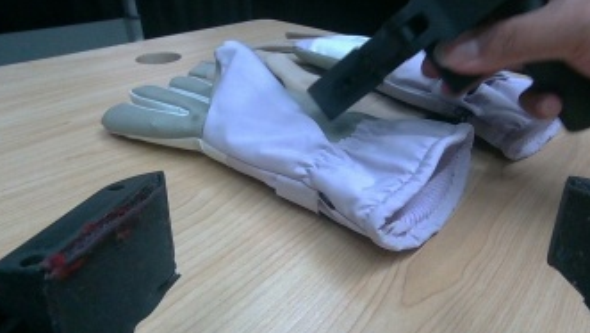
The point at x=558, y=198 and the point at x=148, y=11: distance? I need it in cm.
96.0 cm
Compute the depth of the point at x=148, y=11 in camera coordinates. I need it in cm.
94.4 cm
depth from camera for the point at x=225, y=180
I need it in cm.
23.9 cm
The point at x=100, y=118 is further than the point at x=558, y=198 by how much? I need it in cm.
9.9 cm
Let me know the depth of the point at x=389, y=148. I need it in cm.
20.2 cm
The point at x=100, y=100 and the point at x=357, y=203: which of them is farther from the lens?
the point at x=100, y=100
